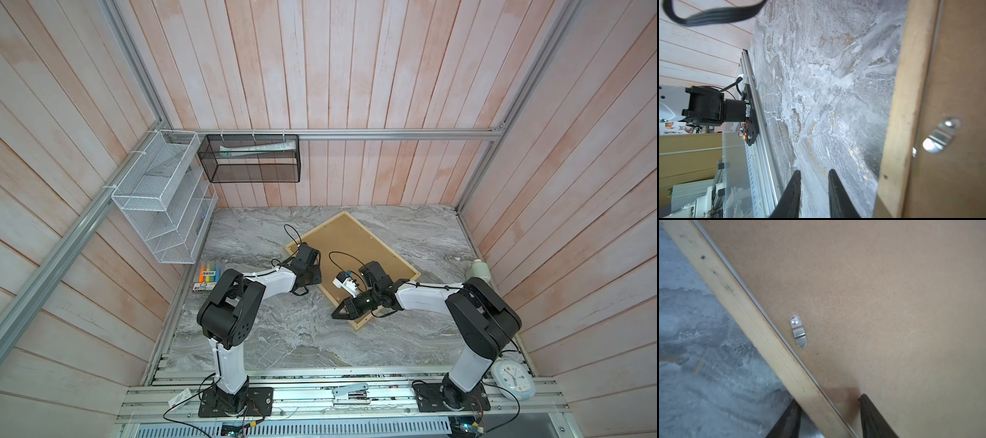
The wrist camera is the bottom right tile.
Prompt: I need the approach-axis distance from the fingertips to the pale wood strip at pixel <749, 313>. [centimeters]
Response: 1.6 centimeters

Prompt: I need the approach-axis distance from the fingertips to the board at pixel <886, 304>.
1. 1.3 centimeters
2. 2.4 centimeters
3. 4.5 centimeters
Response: 3.

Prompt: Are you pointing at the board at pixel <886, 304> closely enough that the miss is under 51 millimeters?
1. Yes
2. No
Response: 2.

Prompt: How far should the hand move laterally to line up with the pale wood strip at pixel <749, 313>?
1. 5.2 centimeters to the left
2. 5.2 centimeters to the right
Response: 1.

